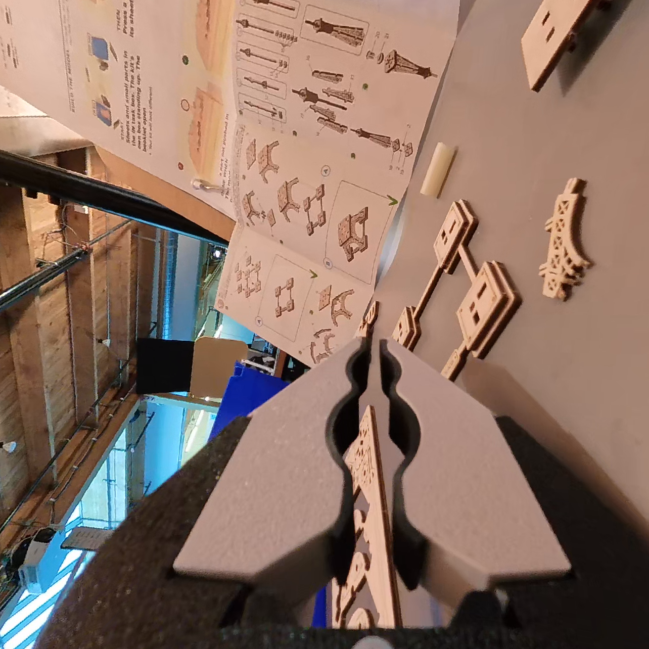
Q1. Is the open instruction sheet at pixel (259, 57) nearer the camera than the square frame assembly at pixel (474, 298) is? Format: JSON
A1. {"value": false}

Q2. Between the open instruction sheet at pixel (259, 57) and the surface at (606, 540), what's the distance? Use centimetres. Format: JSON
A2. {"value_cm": 38}

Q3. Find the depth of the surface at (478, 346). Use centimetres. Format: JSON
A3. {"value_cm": 13}

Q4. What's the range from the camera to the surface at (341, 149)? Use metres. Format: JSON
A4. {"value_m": 0.33}

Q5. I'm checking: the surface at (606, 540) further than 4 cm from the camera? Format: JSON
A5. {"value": true}

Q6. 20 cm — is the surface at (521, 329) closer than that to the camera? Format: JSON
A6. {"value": true}

